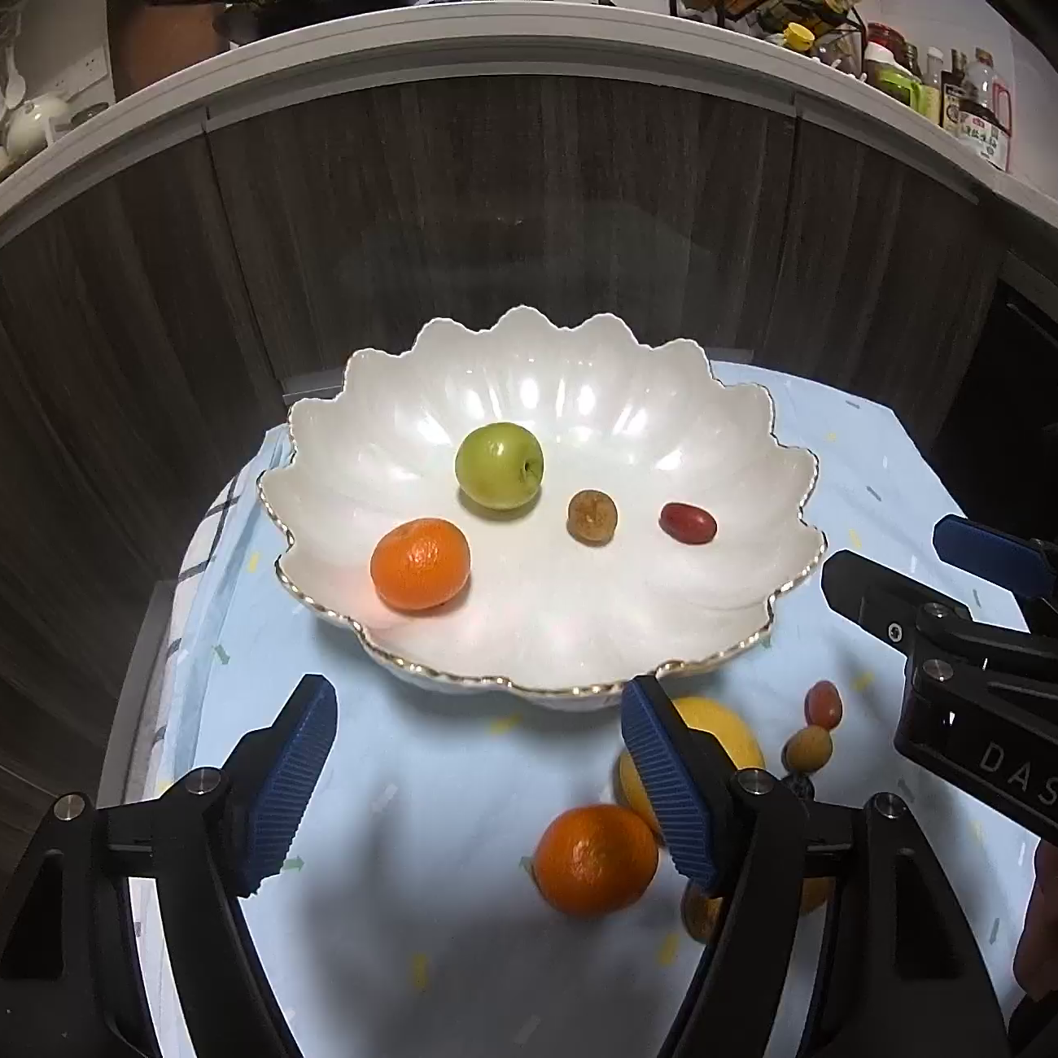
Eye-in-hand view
Which way the green apple at (x=500, y=465) moves to reach the scalloped white bowl at (x=728, y=504), left or right in the image: right.
As the camera sees it, getting the pale blue cloth at (x=403, y=814) to the green apple at (x=500, y=465) takes a move of 4.3 cm right, 15.4 cm up and 7.1 cm forward.
For it to be horizontally centred in the picture, the red grape tomato at (x=688, y=521) would have to travel to the left.
For the red grape tomato at (x=688, y=521) to end up where the small brown fruit at (x=592, y=517) is, the camera-frame move is 5.5 cm left, 0.1 cm up and 0.0 cm back.
the on-screen vertical direction for getting the scalloped white bowl at (x=728, y=504) to the pale blue cloth at (x=403, y=814) is down
Since the small brown fruit at (x=592, y=517) won't move, the mandarin at (x=419, y=565) must go to the right in the image to meet it.
In image terms, the vertical direction the pale blue cloth at (x=403, y=814) must move to reach the mandarin at (x=419, y=565) is up.
